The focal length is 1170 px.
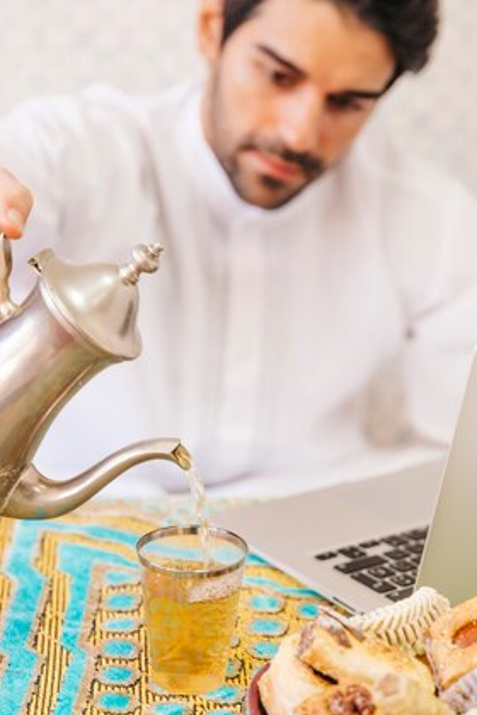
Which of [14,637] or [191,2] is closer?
[14,637]

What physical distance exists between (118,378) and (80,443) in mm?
119

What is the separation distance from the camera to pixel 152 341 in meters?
1.80

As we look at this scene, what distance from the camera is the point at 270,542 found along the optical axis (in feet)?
3.59

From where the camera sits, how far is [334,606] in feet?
3.22

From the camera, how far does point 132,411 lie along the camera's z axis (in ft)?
5.86

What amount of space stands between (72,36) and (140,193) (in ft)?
1.70

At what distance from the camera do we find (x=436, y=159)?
2.19m

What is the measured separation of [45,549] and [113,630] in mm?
177

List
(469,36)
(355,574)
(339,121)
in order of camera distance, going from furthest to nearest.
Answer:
(469,36) > (339,121) > (355,574)

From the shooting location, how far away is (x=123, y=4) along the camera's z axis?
7.02ft

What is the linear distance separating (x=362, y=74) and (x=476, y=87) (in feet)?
1.71

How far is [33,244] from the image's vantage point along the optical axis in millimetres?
1646

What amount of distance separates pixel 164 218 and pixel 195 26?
515mm

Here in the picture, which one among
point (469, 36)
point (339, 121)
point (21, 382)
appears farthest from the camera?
point (469, 36)

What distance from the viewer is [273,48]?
165 centimetres

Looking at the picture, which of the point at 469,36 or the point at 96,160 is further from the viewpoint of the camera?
the point at 469,36

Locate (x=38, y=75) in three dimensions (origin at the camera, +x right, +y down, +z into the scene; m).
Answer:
(-0.37, -0.52, 2.16)

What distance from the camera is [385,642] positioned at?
726 mm

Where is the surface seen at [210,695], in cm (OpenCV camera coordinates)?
(-2, 24, 82)

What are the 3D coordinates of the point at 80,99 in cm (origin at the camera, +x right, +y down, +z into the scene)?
(-24, -40, 180)

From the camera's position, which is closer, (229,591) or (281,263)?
(229,591)

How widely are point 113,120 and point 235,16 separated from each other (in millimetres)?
243
